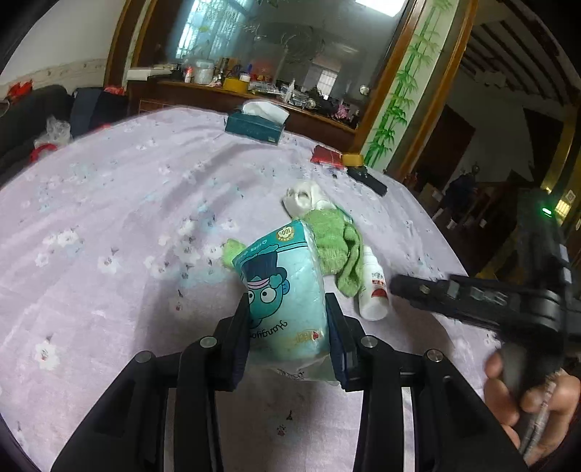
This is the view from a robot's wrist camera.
Q1. Depth estimate for the surface at x=121, y=132, please.
A1. 35.7 centimetres.

Q2. Under 140 centimetres from the camera, the surface at x=476, y=216? Yes or no?
A2. No.

Q3. the depth at the lilac flower-printed tablecloth seen at x=127, y=203?
A3. 20.9 centimetres.

Q4. Depth estimate for the teal cartoon-printed soft tissue pack seen at x=285, y=286, please.
A4. 10.8 centimetres.

Q5. If I'm looking through this camera, how far away is the surface at x=426, y=166?
A5. 383.7 centimetres.

Q6. Can you tell how far the surface at x=181, y=203 is from the camera?
A6. 23.8 centimetres.

Q7. Identify whichever of the surface at x=368, y=216 and the surface at x=159, y=220 lies farther from the camera.
A7. The surface at x=368, y=216.

Q8. what is distance of the surface at x=252, y=154 to the camera
A8. 43.0 centimetres.

